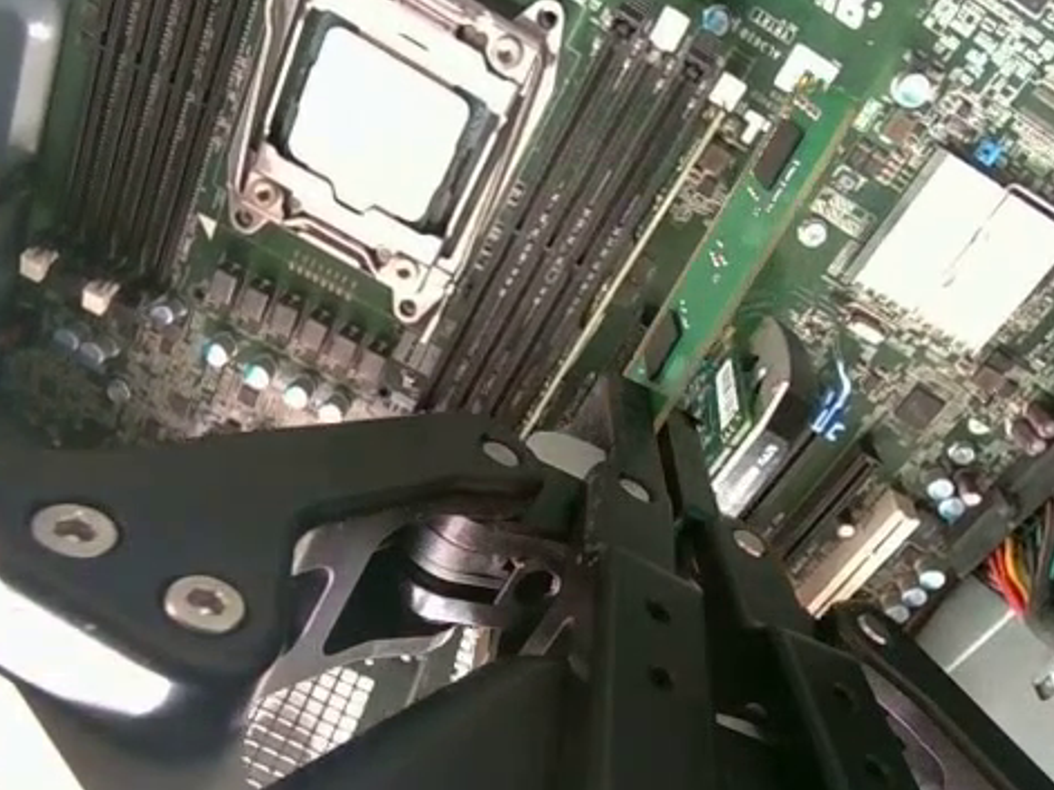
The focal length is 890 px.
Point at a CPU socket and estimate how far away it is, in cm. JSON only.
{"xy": [379, 115], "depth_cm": 24.3}
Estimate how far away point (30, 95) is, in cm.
25.5
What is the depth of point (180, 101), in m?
0.25
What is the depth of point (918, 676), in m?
0.12
